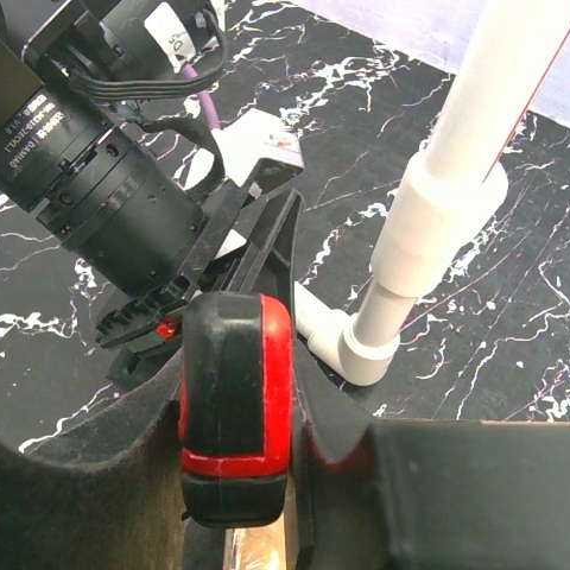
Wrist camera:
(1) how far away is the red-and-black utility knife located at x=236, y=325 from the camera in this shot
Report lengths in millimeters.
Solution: 92 millimeters
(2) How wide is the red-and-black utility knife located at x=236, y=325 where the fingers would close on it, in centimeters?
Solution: 2.0 centimeters
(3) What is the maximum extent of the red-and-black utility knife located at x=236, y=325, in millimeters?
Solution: 43 millimeters
